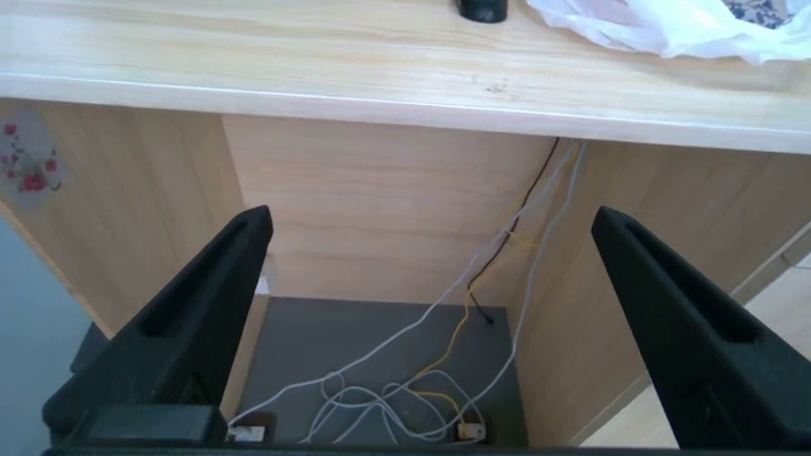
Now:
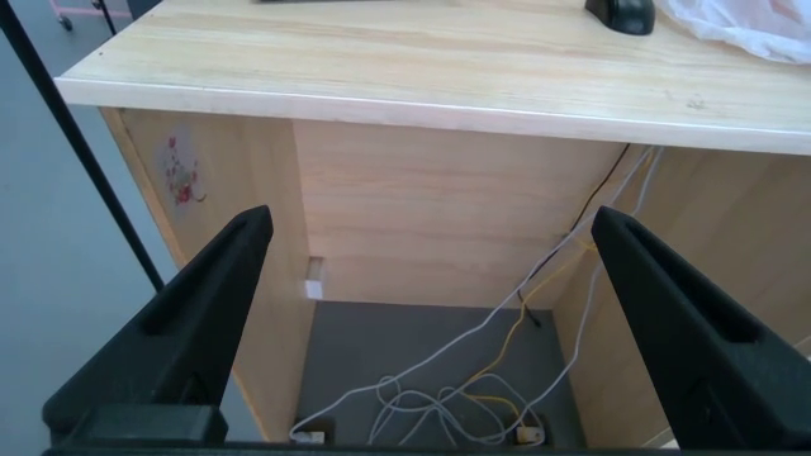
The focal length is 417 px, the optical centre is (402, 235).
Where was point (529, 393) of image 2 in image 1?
[472, 389]
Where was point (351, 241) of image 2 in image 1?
[294, 236]
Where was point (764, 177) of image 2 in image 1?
[666, 171]
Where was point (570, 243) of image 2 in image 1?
[508, 239]
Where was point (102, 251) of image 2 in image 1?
hidden
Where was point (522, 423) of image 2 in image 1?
[462, 419]
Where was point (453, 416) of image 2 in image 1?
[394, 411]
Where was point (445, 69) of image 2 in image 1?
[251, 54]
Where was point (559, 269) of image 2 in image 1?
[506, 265]
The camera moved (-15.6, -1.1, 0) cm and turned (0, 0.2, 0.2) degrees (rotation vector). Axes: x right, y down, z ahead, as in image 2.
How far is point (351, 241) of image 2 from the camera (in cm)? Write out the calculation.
Match in image 1: (294, 236)
Lens distortion: small
With the camera's turn undone = (294, 236) rotated by (0, -0.2, -0.2) degrees = (292, 236)
Shift in x = 292 − 351 = -59 px
Pixels from centre = 292 − 402 = -110 px
Depth = (focal length × move right − pixels from centre × move ahead) / shift = (417 × (-15.6) − (-110) × 0) / (-59) = (-6505.2 − 0) / (-59) = -6505.2 / (-59) = 110.3 cm
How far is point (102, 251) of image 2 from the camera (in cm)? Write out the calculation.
Match in image 1: hidden, so can't triangulate
Estimated depth ≈ 135.5 cm
